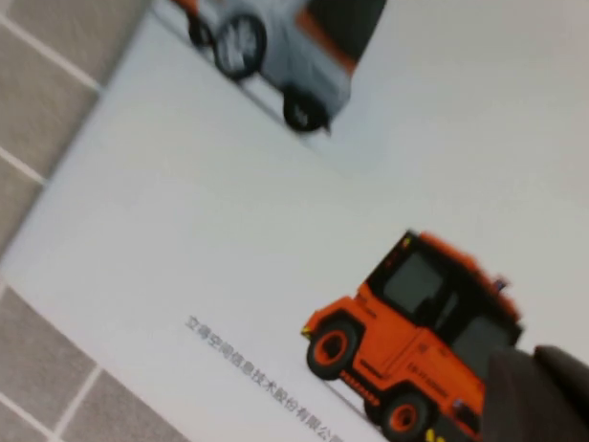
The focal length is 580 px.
Question: Tell me how far into the scene the cover at (233, 233) sits, measured from the camera. (in meters)
Answer: 0.211

Question: Between the surface at (154, 345) and the cover at (233, 233), how far is it in meters?
Answer: 0.053

Question: need distance the surface at (358, 296) to the surface at (104, 365)
(in meters)
Answer: 0.101

Question: I want the one farther from the camera, the surface at (458, 25) or the surface at (104, 365).
Answer: surface at (104, 365)

Question: Depth to the surface at (154, 345), please. (in meters)
Answer: 0.219

Question: Kindly provide the distance between the surface at (457, 166) and the surface at (172, 323). (in meters)
Answer: 0.118

